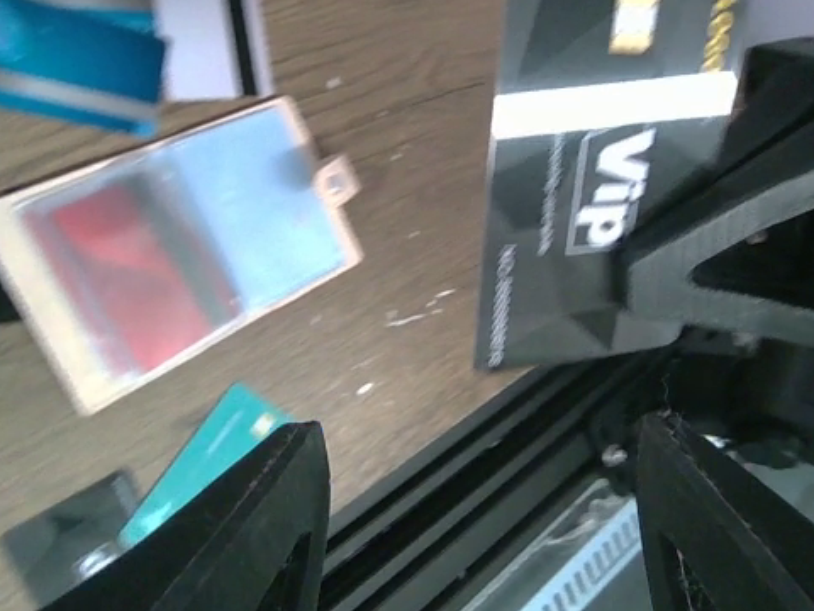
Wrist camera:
If you cut out the teal card located at (241, 421) and the blue card located at (26, 56) and pasted them in a row keeping their left-to-right order, which would be leftmost, the blue card located at (26, 56) or the teal card located at (241, 421)?
A. the blue card
B. the teal card
A
To bring the teal card located at (241, 421) and the gripper together by moving only the gripper, which way should it go in the camera view: left or right?
A. right
B. left
B
If a pan meant to centre the black VIP card located at (621, 56) went the wrong way, which edge of the view would the black VIP card located at (621, 56) drift toward, right or left?
A. right
B. left
A
To shift a digital zoom from framing the black VIP card located at (621, 56) to framing the blue card located at (26, 56), which horizontal direction must the view pan in the image, left or right?
A. right
B. left
B
Moving straight at a fixed speed, which of the blue card located at (26, 56) or the black VIP card located at (621, 56) would take the camera fewer seconds to touch?
A. the blue card
B. the black VIP card
B
